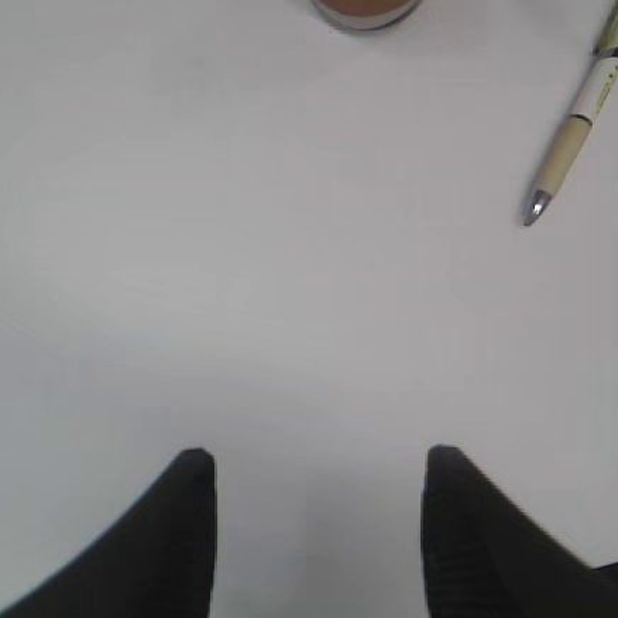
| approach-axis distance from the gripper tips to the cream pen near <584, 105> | 9.3 inches |
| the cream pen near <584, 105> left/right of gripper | right |
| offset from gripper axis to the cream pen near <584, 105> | right 4.9 inches; up 1.9 inches |
